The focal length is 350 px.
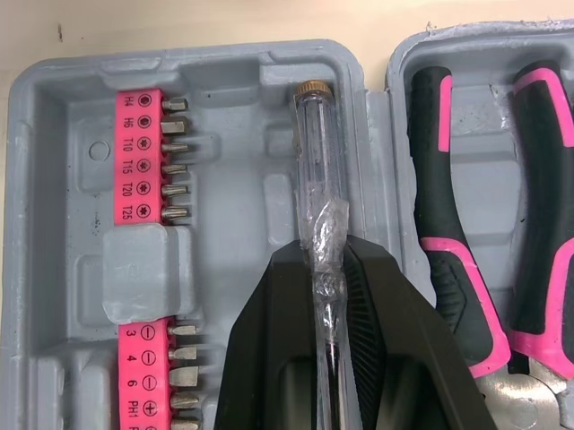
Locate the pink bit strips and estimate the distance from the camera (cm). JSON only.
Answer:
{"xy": [144, 152], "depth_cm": 11.7}

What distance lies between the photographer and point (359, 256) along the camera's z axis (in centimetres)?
8.1

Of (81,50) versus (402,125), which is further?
(81,50)

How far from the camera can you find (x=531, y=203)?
0.119 meters

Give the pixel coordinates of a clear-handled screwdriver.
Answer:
[316,161]

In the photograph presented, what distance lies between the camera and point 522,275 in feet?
0.378

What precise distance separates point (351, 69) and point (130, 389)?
12.3cm

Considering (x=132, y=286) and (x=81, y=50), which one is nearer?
(x=132, y=286)

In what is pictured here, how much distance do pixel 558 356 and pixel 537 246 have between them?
0.033 meters

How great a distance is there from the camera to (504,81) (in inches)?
4.88

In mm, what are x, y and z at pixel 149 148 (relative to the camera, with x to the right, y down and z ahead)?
(-46, -23, 117)

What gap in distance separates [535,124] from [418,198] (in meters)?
0.047

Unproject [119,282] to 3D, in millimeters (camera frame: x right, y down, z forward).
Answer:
(-53, 21, 111)

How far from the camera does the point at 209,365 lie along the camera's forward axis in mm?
116

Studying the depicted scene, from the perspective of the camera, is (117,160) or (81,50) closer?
(117,160)

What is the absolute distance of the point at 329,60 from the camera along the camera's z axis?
0.376ft

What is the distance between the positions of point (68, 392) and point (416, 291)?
0.113m

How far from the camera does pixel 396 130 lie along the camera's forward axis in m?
0.115

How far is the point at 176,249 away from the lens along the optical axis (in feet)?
0.373
